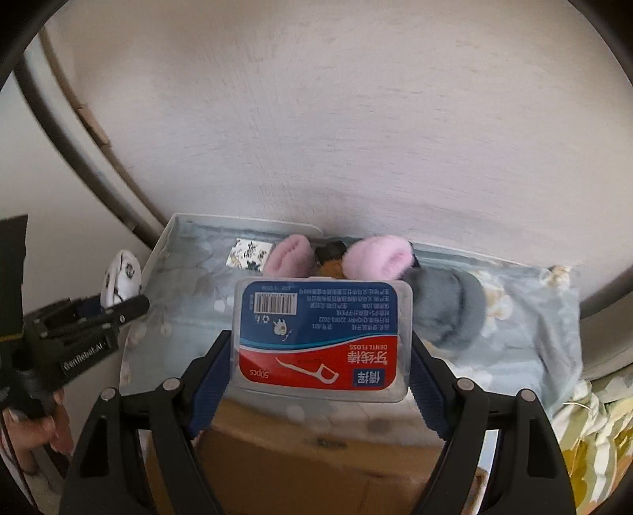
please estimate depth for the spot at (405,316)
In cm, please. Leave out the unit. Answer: 9.0
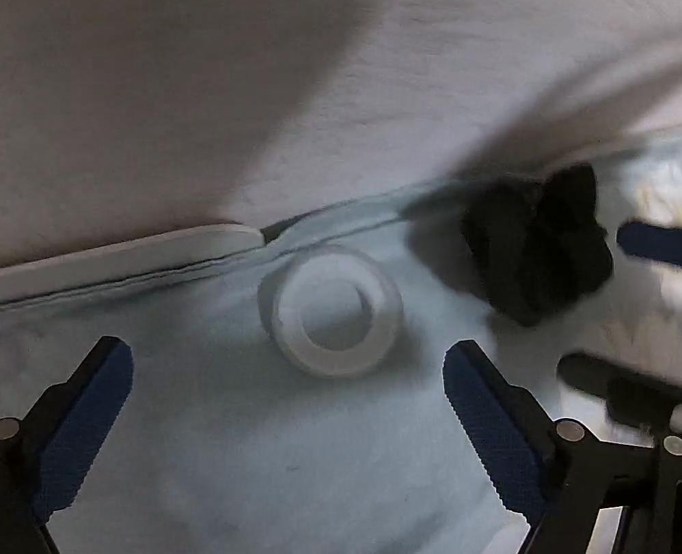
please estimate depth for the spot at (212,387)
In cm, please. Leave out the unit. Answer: 12.5
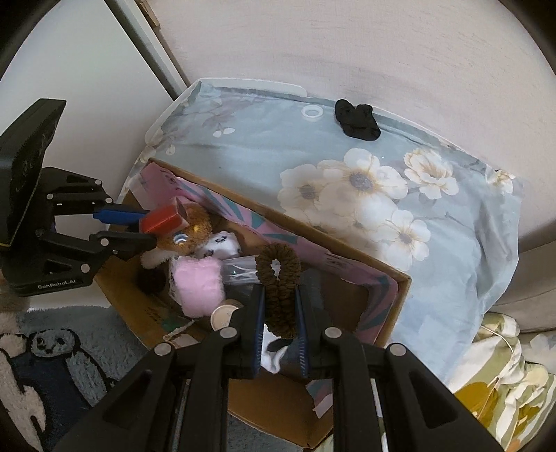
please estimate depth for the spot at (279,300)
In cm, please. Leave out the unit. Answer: 11.6
